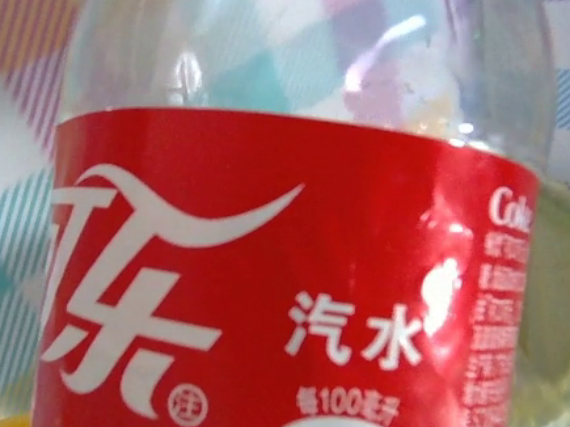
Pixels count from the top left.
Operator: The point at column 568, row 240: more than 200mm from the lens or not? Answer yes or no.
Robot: yes
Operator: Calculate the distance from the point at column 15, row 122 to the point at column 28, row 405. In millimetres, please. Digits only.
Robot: 296
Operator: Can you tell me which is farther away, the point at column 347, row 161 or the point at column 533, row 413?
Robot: point at column 533, row 413
